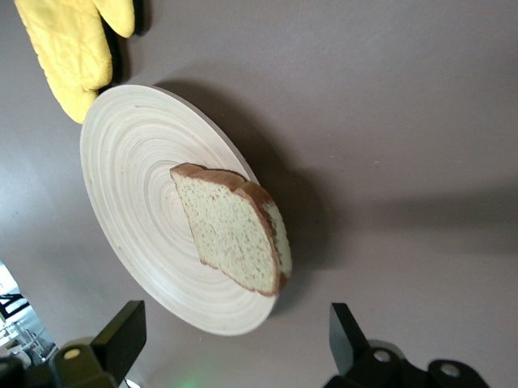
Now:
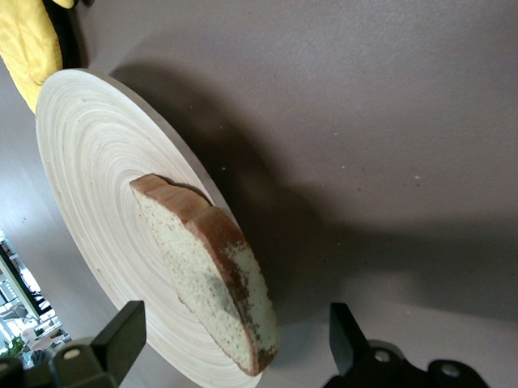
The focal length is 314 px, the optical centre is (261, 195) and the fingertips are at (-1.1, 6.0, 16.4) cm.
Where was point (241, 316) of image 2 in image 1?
[272, 247]
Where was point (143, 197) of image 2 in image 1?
[186, 179]
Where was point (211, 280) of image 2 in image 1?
[249, 227]
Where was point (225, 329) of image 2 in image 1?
[253, 265]
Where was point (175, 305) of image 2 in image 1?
[192, 273]
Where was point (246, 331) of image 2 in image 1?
[274, 257]
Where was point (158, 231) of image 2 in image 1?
[194, 205]
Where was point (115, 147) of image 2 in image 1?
[153, 142]
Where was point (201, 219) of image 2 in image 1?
[245, 187]
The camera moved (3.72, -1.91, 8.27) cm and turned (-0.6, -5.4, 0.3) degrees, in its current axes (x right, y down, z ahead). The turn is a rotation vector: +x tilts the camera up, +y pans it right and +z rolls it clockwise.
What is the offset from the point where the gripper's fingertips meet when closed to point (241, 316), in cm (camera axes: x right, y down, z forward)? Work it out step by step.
Same point in image 1: (272, 247)
Lens distortion: small
Corrected for the turn = (272, 247) rotated by (0.6, 5.4, -0.3) degrees = (302, 244)
Shift in y = 244 - 316 = -72 px
Pixels from centre = 244 - 195 = 49 px
Depth = (focal length * move down - pixels from centre * move ahead) / shift = (314 * (-1.91) - 49 * 8.27) / (-72) = (-599.74 - 405.23) / (-72) = -1004.97 / (-72) = 14.0 cm
Right of the camera = (x - centre x) * depth / focal length = (241 - 261) * 14.0 / 314 = -0.9 cm
Down from the camera = (y - centre y) * depth / focal length = (316 - 195) * 14.0 / 314 = 5.4 cm
Offset = (right, down, depth) - fingertips = (-0.9, 5.4, 14.0) - (-1.1, 6.0, 16.4) = (0.2, -0.6, -2.4) cm
Between the fingers? yes
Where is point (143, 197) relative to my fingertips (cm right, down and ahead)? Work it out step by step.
Same point in image 1: (186, 179)
Lens distortion: small
Corrected for the turn = (186, 179) rotated by (0.6, 5.4, -0.3) degrees = (217, 176)
Shift in x = 217 - 143 = 74 px
Pixels from centre = 217 - 261 = -44 px
Depth = (focal length * move right - pixels from centre * move ahead) / shift = (314 * 3.72 - (-44) * 8.27) / 74 = (1168.08 - (-363.88)) / 74 = 1531.96 / 74 = 20.7 cm
Right of the camera = (x - centre x) * depth / focal length = (143 - 261) * 20.7 / 314 = -7.8 cm
Down from the camera = (y - centre y) * depth / focal length = (197 - 195) * 20.7 / 314 = 0.1 cm
Offset = (right, down, depth) - fingertips = (-7.8, 0.1, 20.7) - (-1.1, 6.0, 16.4) = (-6.7, -5.9, 4.3) cm
Between the fingers? no
